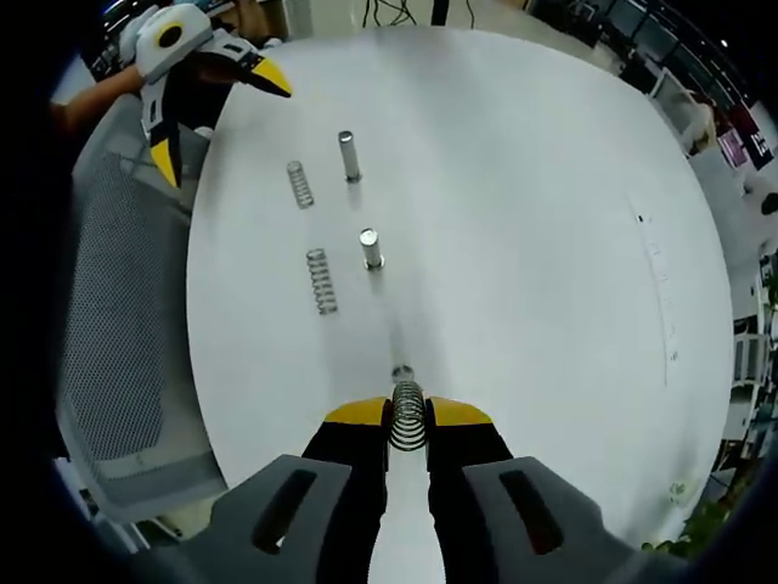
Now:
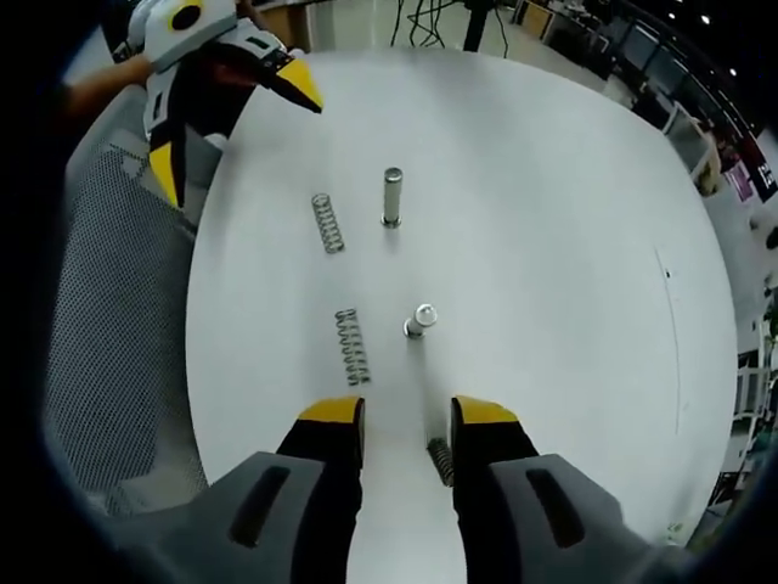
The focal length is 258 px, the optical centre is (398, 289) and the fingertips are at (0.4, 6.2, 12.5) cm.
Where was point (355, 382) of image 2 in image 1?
[324, 311]
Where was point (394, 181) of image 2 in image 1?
[346, 142]
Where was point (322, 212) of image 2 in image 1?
[296, 176]
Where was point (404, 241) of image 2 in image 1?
[365, 193]
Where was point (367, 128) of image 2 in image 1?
[333, 103]
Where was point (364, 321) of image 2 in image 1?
[331, 260]
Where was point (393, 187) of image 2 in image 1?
[346, 147]
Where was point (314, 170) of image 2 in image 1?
[288, 143]
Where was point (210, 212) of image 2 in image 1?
[203, 190]
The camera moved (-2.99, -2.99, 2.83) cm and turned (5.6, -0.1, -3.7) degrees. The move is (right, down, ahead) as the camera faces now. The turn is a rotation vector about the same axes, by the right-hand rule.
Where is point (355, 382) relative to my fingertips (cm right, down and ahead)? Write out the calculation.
In image 1: (324, 311)
Lens distortion: too large to triangulate
Depth ≈ 16.8 cm
Right of the camera ≈ -2.9 cm
Down from the camera ≈ 6.4 cm
From the fingertips = (right, down, depth) − fingertips = (-2.9, 6.4, 16.8) − (0.4, 6.2, 12.5) = (-3.3, 0.2, 4.3) cm
Is that point where the fingertips would close? no
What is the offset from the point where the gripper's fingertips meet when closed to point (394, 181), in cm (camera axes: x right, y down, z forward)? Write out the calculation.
In image 1: (346, 142)
Lens distortion: too large to triangulate
Depth ≈ 15.1 cm
Right of the camera ≈ -0.3 cm
Down from the camera ≈ -6.7 cm
From the fingertips = (right, down, depth) − fingertips = (-0.3, -6.7, 15.1) − (0.4, 6.2, 12.5) = (-0.7, -12.9, 2.6) cm
Is that point where the fingertips would close? no
